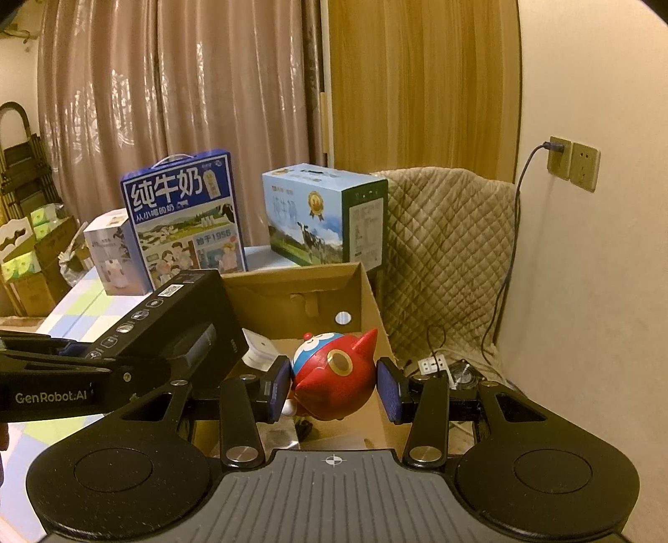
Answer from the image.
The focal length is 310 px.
### From where the camera is, is the spot at pixel [140, 52] the more distant one compared to the power strip at [434, 363]?
[A] Yes [B] No
[A]

### Give the depth of the red-and-blue Doraemon figurine at [334, 376] relative to the camera.
[A] 236 mm [B] 125 mm
[B]

### which is nearer, the wall socket at [559, 157] or the spot at pixel [199, 311]
[A] the spot at pixel [199, 311] [B] the wall socket at [559, 157]
[A]

### Along the optical axis, what's the offset from the spot at pixel [497, 425] to the spot at pixel [250, 252]?
[A] 83 mm [B] 722 mm [C] 171 mm [D] 351 mm
[B]

### The spot at pixel [153, 334] and the spot at pixel [344, 103]: which of them is farther from the lens?
[A] the spot at pixel [153, 334] [B] the spot at pixel [344, 103]
[B]

### Check whether the distance from the camera to the spot at pixel [119, 361] exceeds 240 mm.
[A] No [B] Yes
[A]

